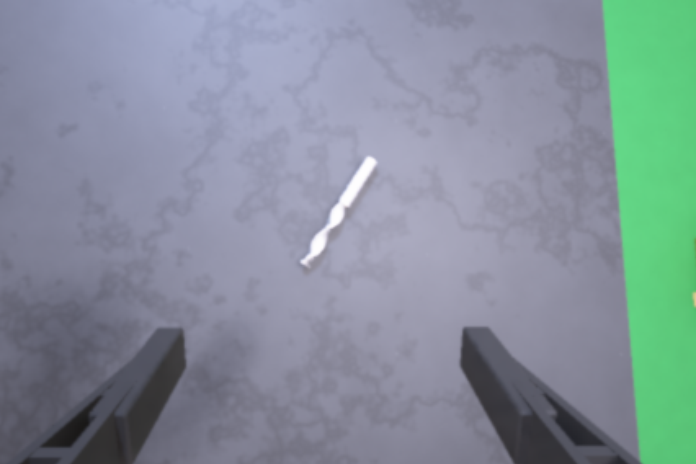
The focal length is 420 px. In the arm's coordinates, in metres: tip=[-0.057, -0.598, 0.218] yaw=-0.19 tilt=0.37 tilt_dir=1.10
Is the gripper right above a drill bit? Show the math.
Drill bit: pixel (340, 208)
Where the gripper would land: (293, 296)
Offset right in the picture ≈ 0.034 m
Offset up in the picture ≈ 0.063 m
Picture right, in the arm's axes = (cos(yaw), sin(yaw)) = (cos(-0.19), sin(-0.19)) = (0.982, -0.189)
Picture up, in the arm's axes = (-sin(yaw), cos(yaw)) = (0.189, 0.982)
Move = offset right * picture right + offset up * picture up = 0.034 * (0.982, -0.189) + 0.063 * (0.189, 0.982) = (0.045, 0.055) m
Goal = tip + move = (-0.057, -0.598) + (0.045, 0.055) = (-0.012, -0.543) m
Distance to move = sqrt(0.045^2 + 0.055^2) = 0.071 m
Lined up (within 0.02 m)? 0.071 >= 0.02, so no
